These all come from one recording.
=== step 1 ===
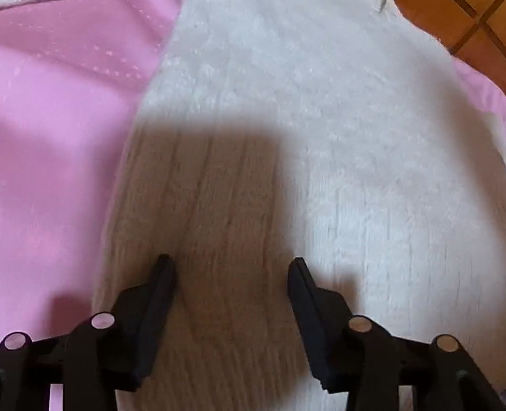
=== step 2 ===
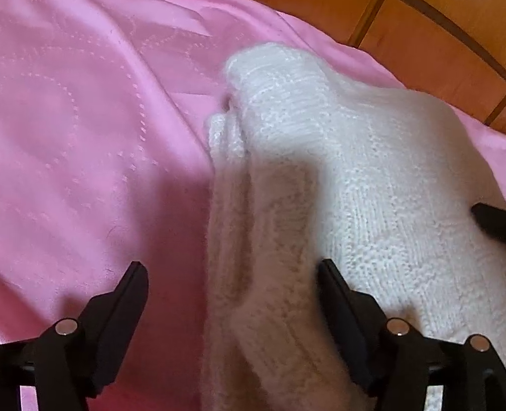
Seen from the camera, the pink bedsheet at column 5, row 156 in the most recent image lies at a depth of 144 mm.
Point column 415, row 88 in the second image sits 483 mm from the camera.
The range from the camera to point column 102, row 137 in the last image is 180 mm.
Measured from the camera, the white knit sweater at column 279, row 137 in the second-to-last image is 160 mm away.
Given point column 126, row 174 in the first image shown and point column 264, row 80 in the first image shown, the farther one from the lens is point column 264, row 80 in the first image shown.
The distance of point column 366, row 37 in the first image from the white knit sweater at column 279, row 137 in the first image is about 229 mm.
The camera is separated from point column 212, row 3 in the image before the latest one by 201 mm.
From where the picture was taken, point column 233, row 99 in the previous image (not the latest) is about 157 mm away.
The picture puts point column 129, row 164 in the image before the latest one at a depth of 116 mm.
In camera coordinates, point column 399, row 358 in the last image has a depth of 65 mm.
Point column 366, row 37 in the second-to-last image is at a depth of 289 mm.
